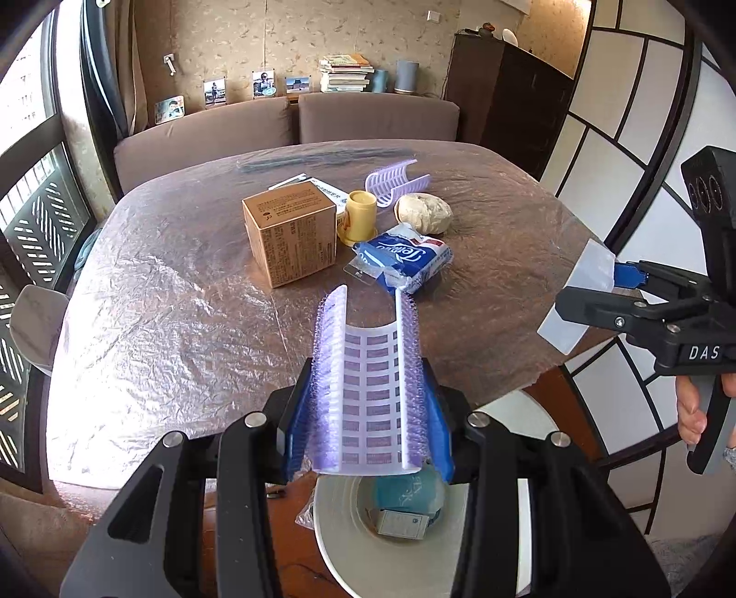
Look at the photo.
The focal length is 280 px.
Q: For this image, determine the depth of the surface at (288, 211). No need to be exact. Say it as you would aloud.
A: Eighteen centimetres.
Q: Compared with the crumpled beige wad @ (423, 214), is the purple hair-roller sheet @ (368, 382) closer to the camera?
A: Yes.
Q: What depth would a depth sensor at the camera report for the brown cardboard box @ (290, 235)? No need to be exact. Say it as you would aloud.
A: Eighteen centimetres.
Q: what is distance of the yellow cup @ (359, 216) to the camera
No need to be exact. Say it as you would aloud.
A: Twenty-two centimetres.
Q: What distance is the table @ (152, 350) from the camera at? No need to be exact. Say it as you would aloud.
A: Sixteen centimetres.
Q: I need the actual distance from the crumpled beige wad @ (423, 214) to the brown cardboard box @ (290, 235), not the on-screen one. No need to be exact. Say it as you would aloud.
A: Thirteen centimetres.
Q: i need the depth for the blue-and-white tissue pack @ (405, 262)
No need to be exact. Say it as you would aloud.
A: Twenty centimetres.
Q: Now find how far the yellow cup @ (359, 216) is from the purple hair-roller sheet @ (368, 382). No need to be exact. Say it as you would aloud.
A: Sixteen centimetres.
